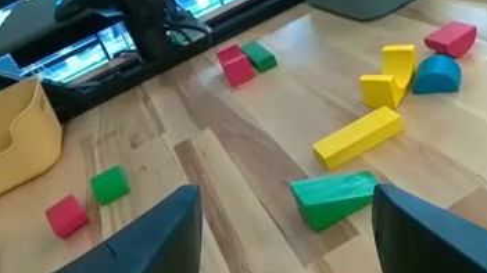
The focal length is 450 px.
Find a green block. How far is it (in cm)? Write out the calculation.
Pixel: (332, 196)
Opposite edges: (333, 177), (339, 219)
Apparent size = √((339 - 333)² + (219 - 177)²) = 42 px
Real size ≈ 3.0 cm
Distance from the camera = focal length · real size / apparent size = 450 · 3.0 / 42 = 32.1 cm
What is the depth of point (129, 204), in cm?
42.1
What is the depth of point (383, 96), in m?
0.392
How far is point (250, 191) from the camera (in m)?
0.374
